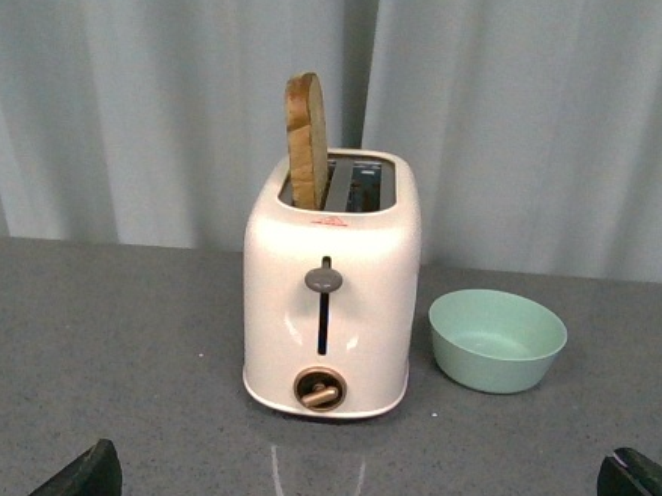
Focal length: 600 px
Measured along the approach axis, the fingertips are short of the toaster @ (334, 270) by 28.1 cm.
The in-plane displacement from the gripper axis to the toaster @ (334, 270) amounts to 1.3 cm right and 8.7 cm down.
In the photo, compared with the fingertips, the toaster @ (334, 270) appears higher.
